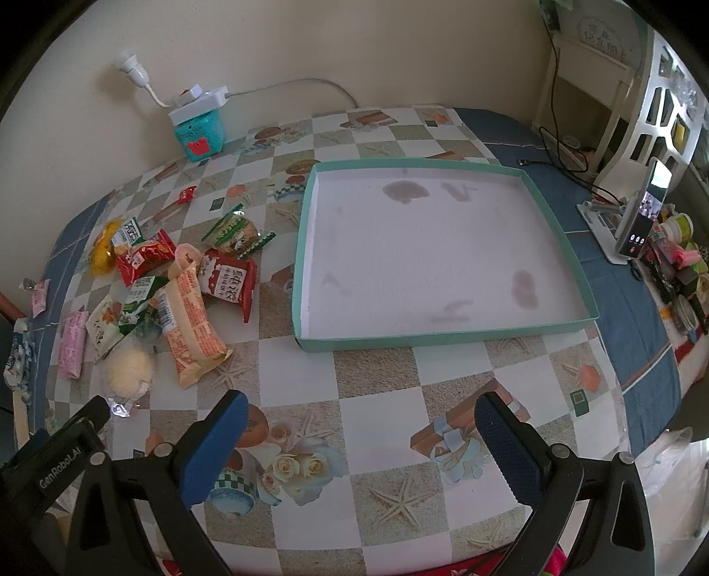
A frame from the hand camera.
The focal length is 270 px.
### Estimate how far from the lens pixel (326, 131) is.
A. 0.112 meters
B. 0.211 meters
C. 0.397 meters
C

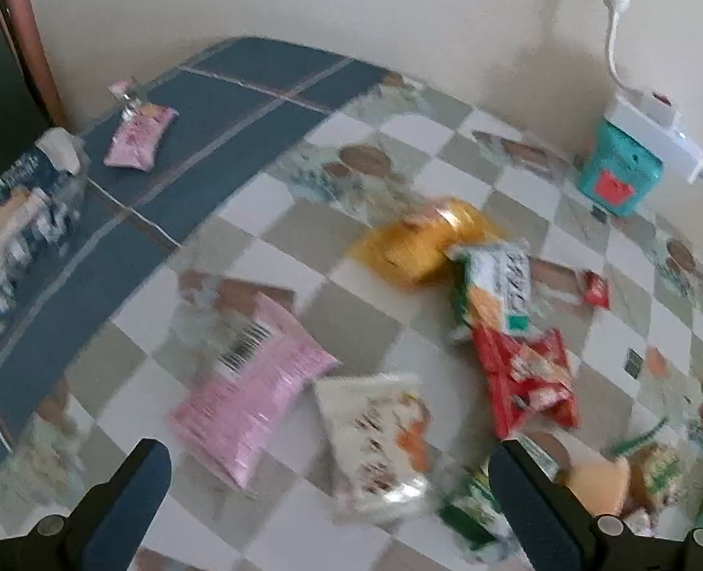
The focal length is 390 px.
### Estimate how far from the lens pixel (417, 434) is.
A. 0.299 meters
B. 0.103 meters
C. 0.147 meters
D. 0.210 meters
D

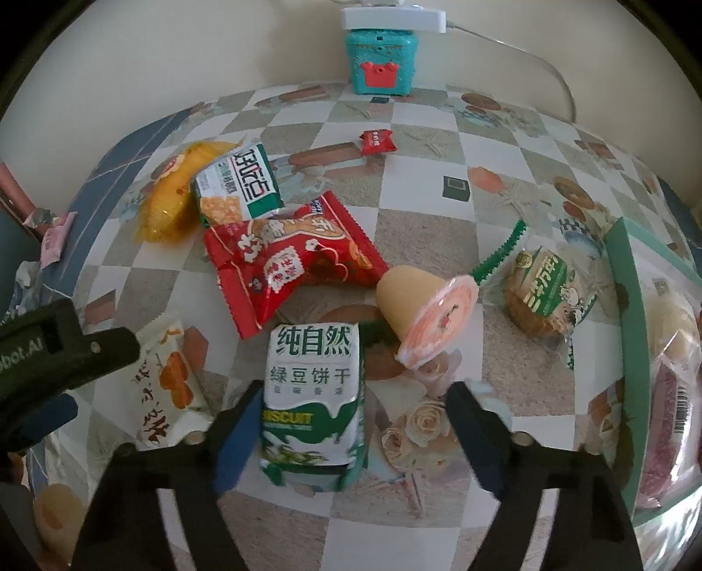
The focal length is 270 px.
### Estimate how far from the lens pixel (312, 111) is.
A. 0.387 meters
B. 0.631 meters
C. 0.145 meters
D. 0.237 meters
D

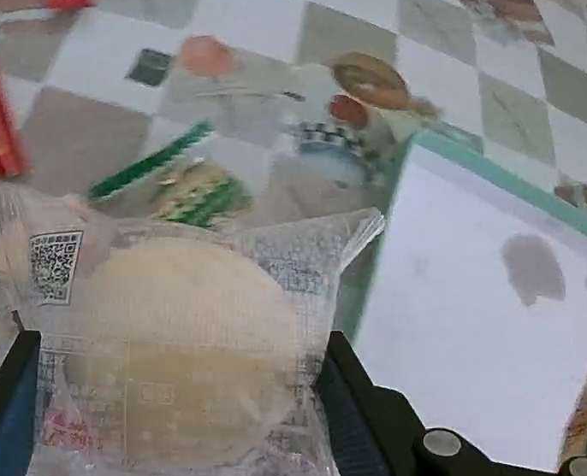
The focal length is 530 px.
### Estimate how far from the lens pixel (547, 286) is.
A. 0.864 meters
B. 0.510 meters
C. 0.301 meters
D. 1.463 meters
C

